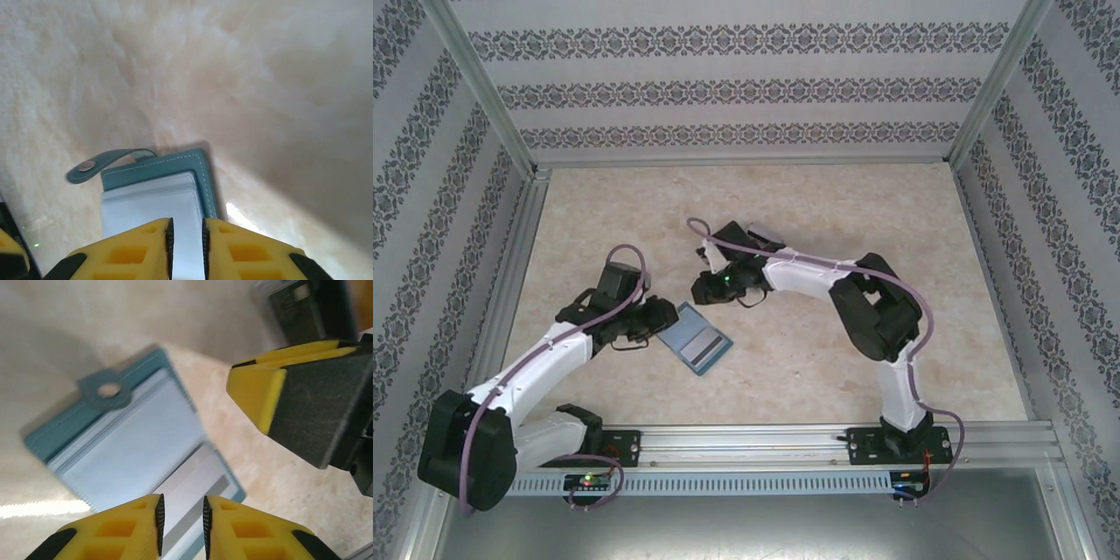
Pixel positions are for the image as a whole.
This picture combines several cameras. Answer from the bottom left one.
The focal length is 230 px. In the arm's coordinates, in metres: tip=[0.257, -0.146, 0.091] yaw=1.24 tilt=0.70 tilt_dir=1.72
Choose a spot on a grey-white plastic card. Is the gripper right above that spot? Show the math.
Grey-white plastic card: pixel (195, 481)
Going straight down, the gripper lands at: (115, 457)
Offset right in the image ≈ 0.067 m
Offset up in the image ≈ -0.032 m
Image right, in the arm's axes = (cos(yaw), sin(yaw)) = (cos(1.24), sin(1.24)) = (0.325, 0.946)
Image up, in the arm's axes = (-sin(yaw), cos(yaw)) = (-0.946, 0.325)
Move = offset right × image right + offset up × image up = 0.067 × (0.325, 0.946) + (-0.032) × (-0.946, 0.325) = (0.052, 0.053) m
Target = tip + move = (0.257, -0.146) + (0.052, 0.053) = (0.309, -0.093) m
Length of the move = √(0.052² + 0.053²) = 0.074 m
Lined up (within 0.02 m)? 0.074 ≥ 0.02, so no
